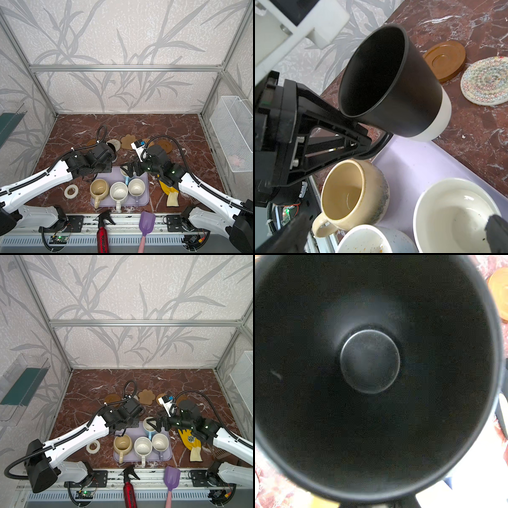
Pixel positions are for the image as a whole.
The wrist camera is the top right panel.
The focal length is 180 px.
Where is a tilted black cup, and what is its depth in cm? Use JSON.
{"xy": [394, 83], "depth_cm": 13.2}
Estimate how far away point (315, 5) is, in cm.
11.4
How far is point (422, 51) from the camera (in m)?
0.476
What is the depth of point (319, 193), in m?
0.421
